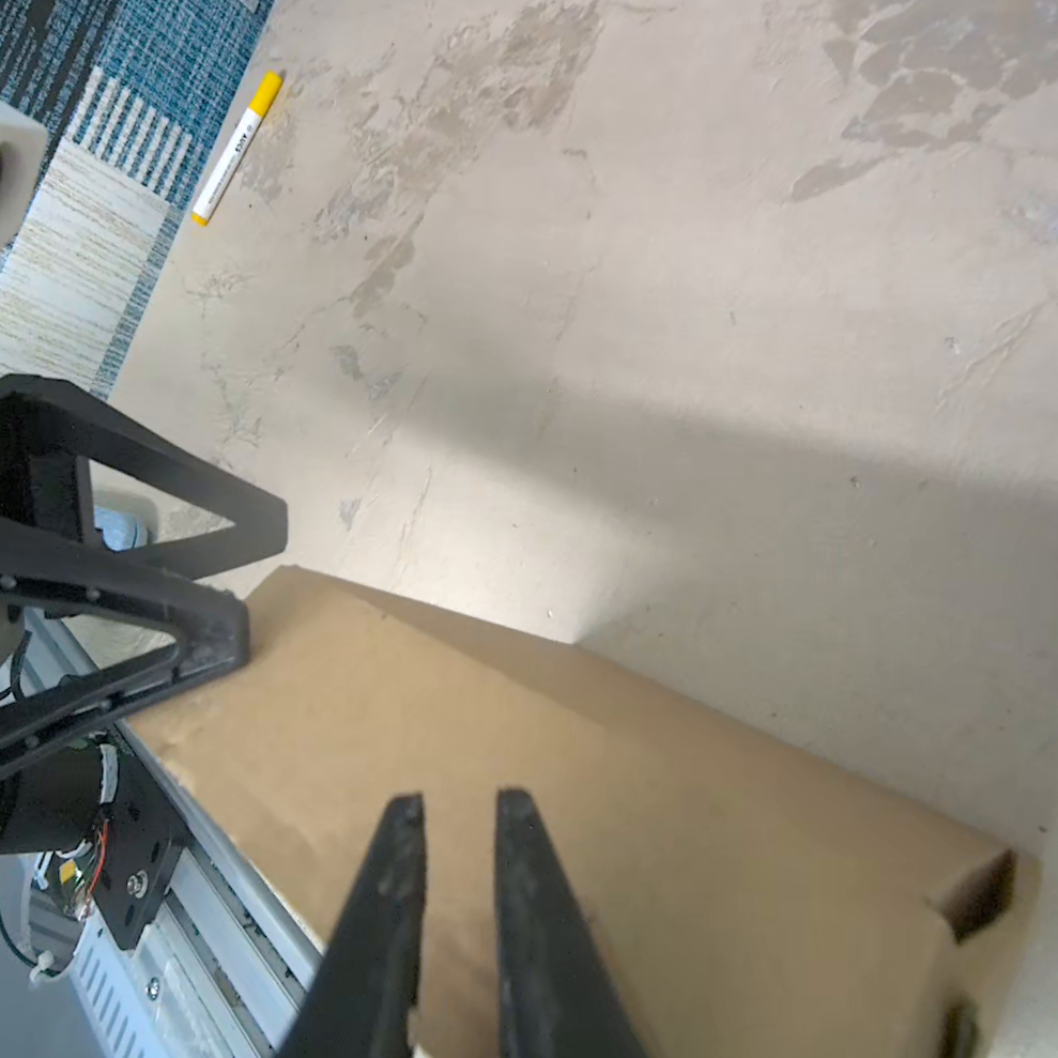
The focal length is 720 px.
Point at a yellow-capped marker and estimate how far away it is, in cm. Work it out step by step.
Position in the image: (273, 79)
Endpoints: (195, 221), (275, 73)
Size in the image = √((275 − 195)² + (221 − 73)²) = 168 px
Physical size ≈ 14.0 cm
Distance = focal length × physical size / size in the image = 720 × 14.0 / 168 = 60.0 cm
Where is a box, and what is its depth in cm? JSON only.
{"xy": [808, 922], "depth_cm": 9.6}
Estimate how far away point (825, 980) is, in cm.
9.0
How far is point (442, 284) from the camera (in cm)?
42.4
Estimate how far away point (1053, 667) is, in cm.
20.7
